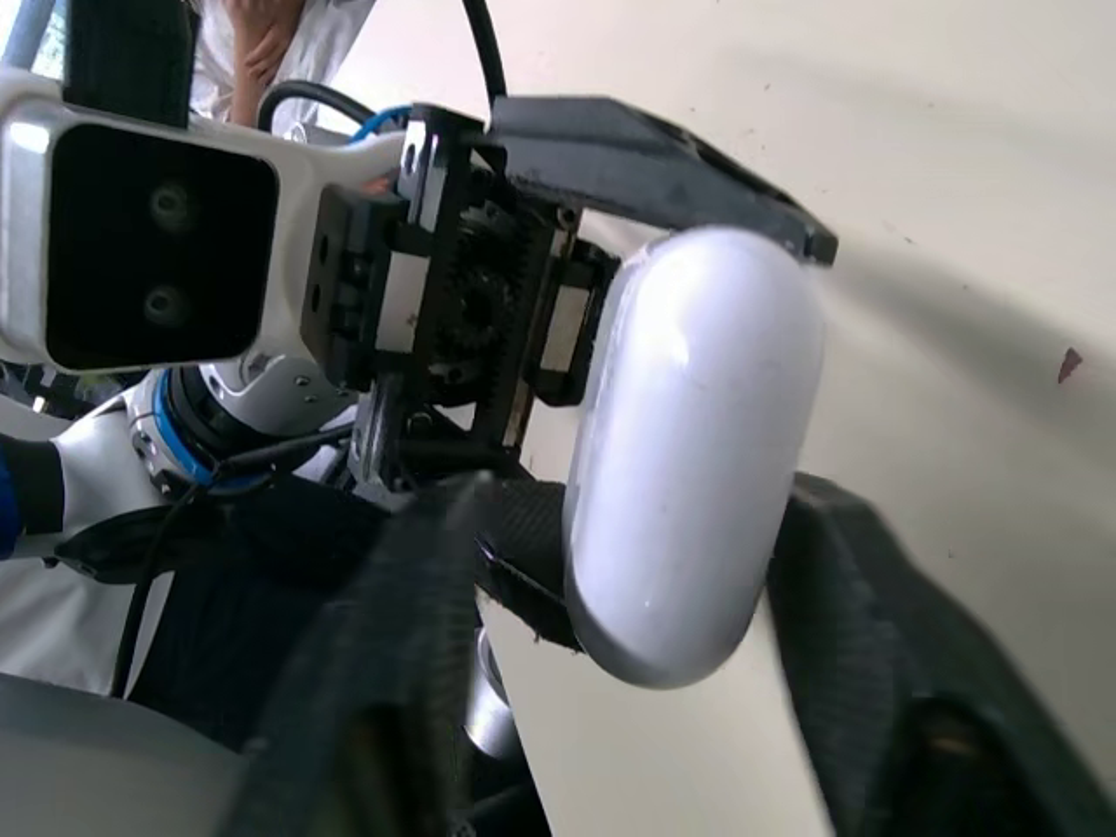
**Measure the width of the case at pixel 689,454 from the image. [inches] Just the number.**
0.9

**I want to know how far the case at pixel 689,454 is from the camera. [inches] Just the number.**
2.7

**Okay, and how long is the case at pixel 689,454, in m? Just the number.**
0.050

